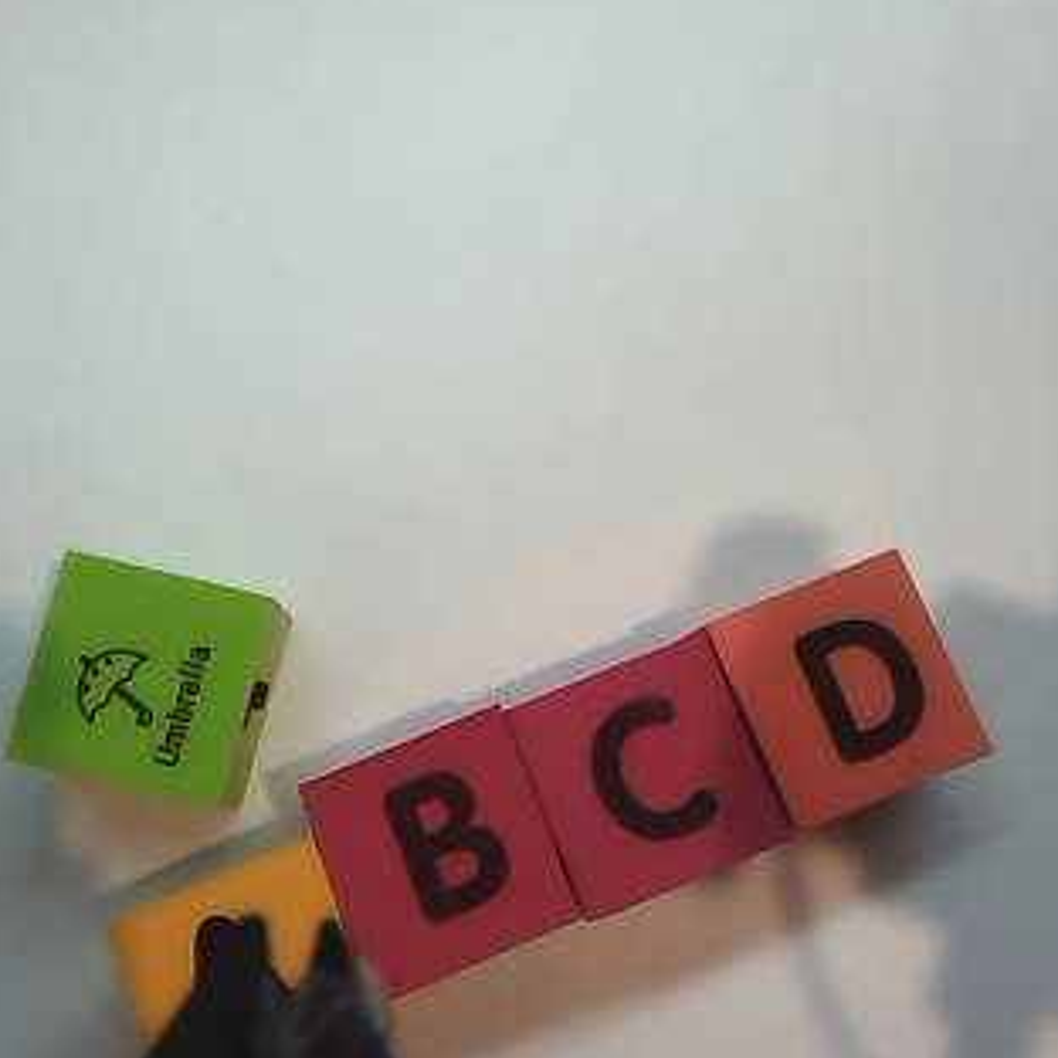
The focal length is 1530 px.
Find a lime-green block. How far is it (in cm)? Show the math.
Position in the image: (147, 690)
Endpoints: (124, 782), (173, 574)
Span in the image = √((173 - 124)² + (782 - 574)²) = 214 px
Real span ≈ 4.9 cm
Depth = focal length × real span / span in the image = 1530 × 4.9 / 214 = 35.0 cm
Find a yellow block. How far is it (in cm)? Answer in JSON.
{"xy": [283, 883], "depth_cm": 34.9}
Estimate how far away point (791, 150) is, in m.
0.450
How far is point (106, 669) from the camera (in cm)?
36.3
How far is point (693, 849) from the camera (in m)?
0.351
